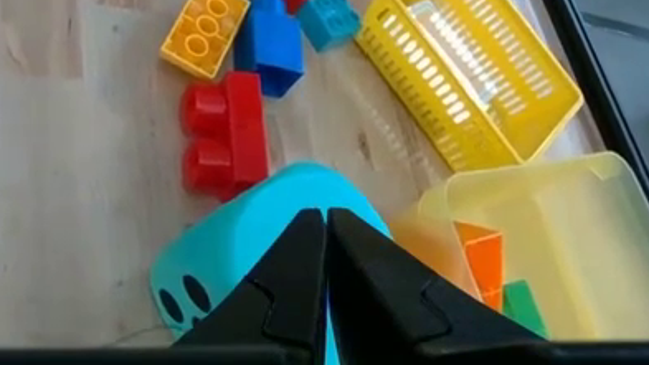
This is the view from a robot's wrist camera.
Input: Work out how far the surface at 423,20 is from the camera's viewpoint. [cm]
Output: 39.9 centimeters
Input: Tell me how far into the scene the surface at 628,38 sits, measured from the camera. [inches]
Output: 99.7 inches
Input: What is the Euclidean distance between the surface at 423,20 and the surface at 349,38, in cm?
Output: 6.4 centimeters
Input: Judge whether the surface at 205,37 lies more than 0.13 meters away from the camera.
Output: yes
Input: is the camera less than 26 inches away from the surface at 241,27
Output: yes
